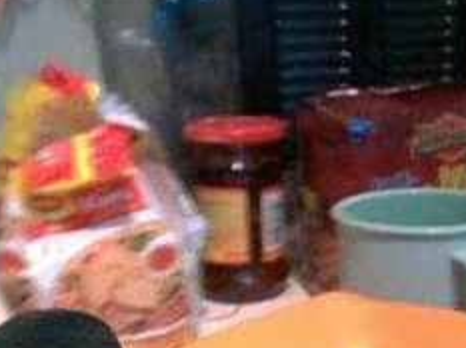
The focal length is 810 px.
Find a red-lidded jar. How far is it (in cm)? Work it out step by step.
Pixel: (239, 151)
Edge pixels: (234, 116), (239, 300)
Span in the image = √((239 - 234)² + (300 - 116)²) = 184 px
True span ≈ 10.8 cm
Distance = focal length · true span / span in the image = 810 · 10.8 / 184 = 47.5 cm
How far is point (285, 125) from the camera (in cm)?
47.4
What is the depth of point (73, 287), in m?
0.385
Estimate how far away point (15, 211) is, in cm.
37.7
